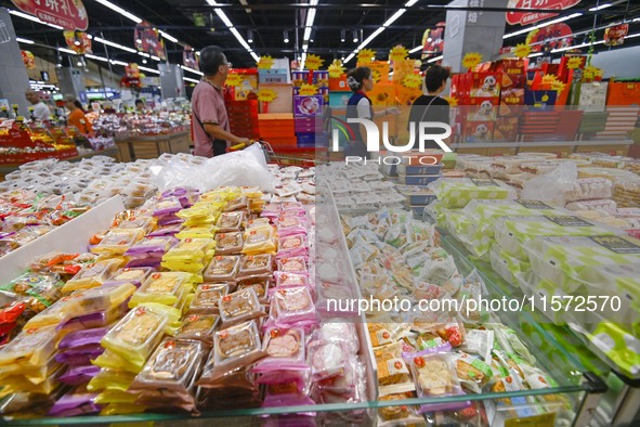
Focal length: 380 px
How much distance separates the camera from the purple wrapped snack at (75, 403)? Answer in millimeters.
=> 532mm
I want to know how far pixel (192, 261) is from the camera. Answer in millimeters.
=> 793mm
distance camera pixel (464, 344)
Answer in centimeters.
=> 69.7cm
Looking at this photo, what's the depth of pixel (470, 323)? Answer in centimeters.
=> 74.9cm
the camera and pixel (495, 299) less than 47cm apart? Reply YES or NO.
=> NO
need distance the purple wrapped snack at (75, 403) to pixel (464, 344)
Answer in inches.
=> 24.7in
